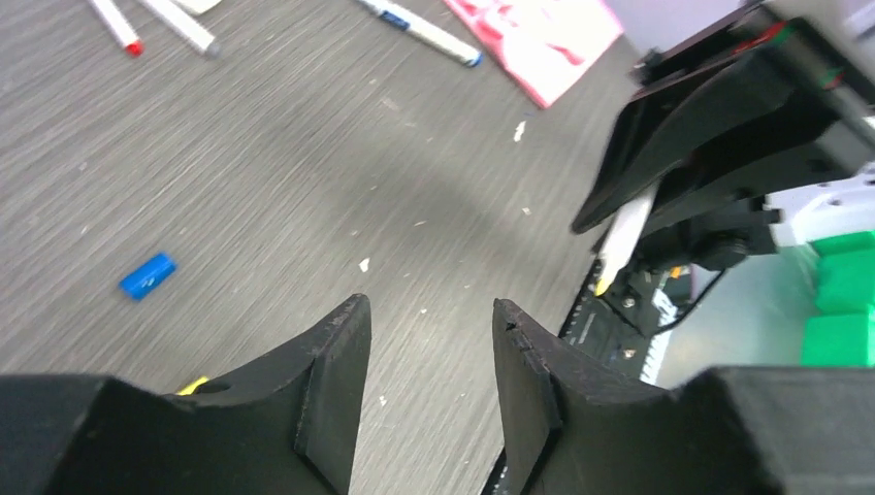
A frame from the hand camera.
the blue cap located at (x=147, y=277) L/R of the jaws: left
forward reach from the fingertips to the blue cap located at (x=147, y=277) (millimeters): 81
